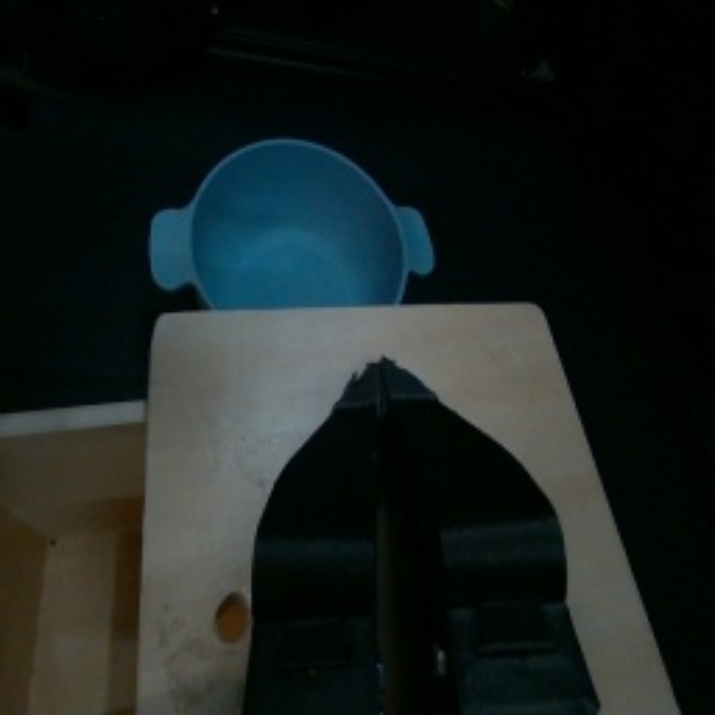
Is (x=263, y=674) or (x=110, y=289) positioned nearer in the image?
(x=263, y=674)

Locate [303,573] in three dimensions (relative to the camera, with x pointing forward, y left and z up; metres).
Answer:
(0.071, 0.009, -0.026)

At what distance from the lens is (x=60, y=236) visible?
1.058 feet

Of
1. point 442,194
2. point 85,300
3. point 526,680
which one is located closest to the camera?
point 526,680

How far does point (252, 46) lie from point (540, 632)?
490 mm

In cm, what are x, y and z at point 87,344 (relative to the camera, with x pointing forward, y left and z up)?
(29.3, 18.1, 0.7)

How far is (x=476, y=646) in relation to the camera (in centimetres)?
6.8

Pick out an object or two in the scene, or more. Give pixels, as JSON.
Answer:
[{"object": "flat light wooden panel", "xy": [252, 378]}]

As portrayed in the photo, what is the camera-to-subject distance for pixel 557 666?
65mm

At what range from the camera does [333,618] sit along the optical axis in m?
0.07

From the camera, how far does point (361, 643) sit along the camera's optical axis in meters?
0.07

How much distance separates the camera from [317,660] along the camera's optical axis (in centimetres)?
6.7

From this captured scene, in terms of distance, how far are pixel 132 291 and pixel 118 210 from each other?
62 millimetres

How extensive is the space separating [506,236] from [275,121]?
24.5cm

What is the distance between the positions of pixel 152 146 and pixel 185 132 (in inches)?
1.27

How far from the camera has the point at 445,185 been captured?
45.0 cm

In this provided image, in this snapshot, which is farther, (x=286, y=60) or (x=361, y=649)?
(x=286, y=60)

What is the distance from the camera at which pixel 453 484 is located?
84 mm
